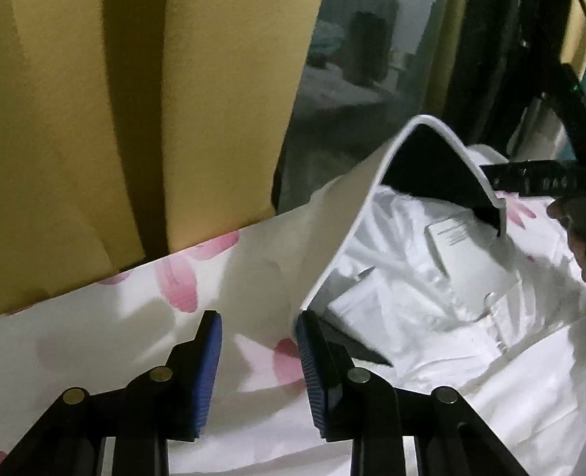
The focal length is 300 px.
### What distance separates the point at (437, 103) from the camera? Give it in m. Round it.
I'd estimate 0.85 m.

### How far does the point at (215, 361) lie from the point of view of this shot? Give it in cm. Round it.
About 10 cm from the camera.

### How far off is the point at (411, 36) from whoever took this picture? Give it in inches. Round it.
About 24 in.

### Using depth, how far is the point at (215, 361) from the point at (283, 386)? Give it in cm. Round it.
It's about 6 cm.

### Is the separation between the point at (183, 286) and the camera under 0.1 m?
No

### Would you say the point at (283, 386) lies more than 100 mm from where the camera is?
Yes

